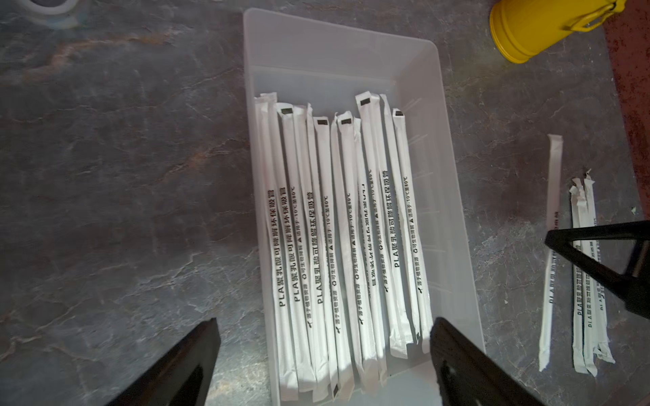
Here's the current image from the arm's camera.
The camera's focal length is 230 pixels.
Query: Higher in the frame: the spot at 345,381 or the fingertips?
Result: the fingertips
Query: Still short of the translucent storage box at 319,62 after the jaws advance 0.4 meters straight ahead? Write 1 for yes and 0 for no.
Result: 0
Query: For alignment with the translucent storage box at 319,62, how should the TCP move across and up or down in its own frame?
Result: 0.003 meters to the left / 0.100 meters up
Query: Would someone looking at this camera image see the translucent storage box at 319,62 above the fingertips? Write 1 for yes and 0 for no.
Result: 1
